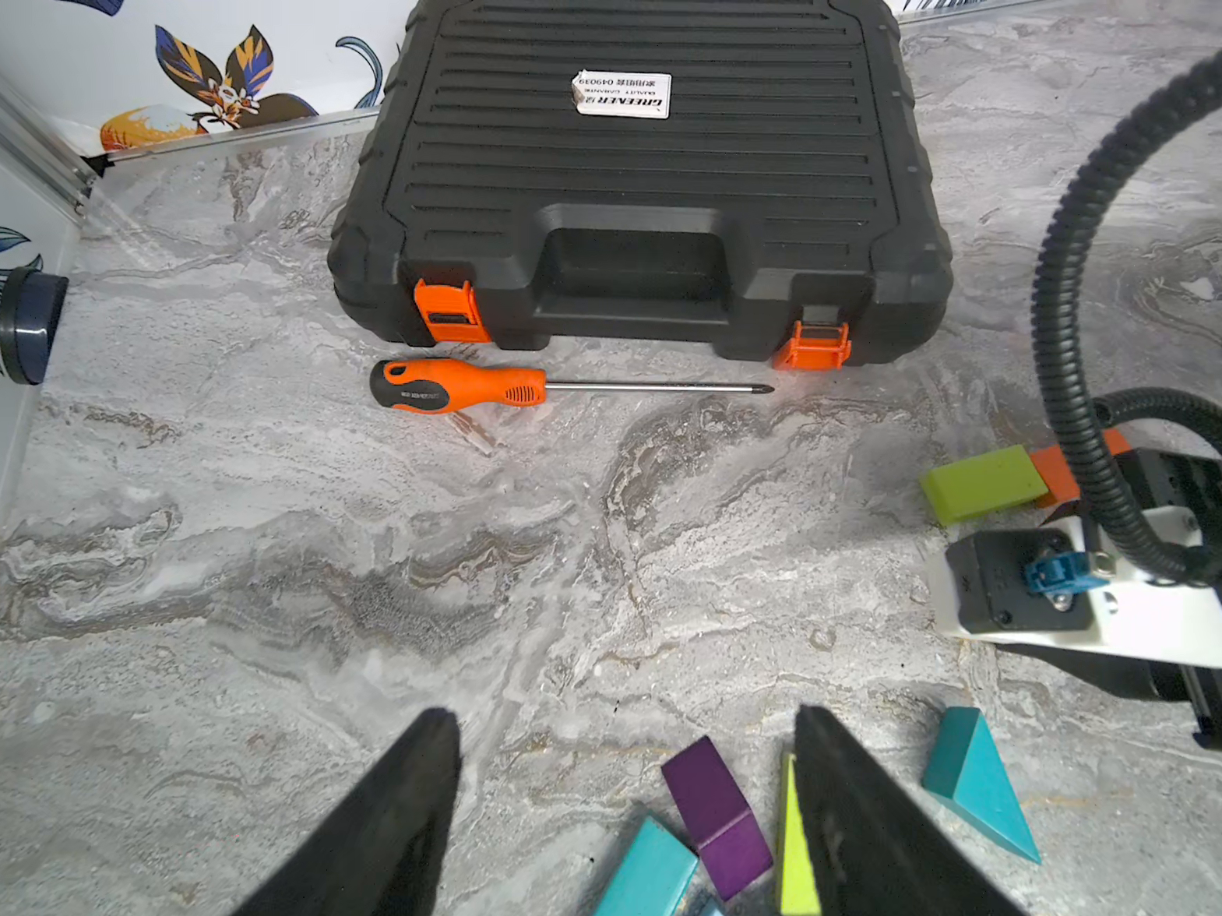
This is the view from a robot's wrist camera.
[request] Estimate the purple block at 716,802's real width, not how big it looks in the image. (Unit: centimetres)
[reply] ~3.0 centimetres
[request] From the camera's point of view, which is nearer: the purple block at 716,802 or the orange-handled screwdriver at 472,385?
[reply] the purple block
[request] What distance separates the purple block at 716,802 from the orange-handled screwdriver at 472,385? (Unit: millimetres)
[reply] ~251 millimetres
